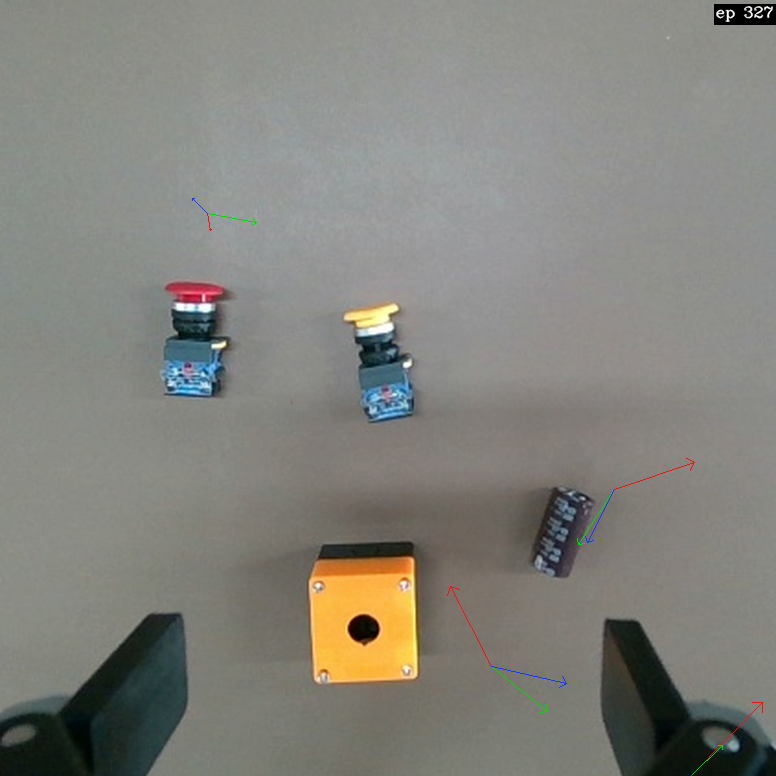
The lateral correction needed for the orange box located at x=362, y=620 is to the left.
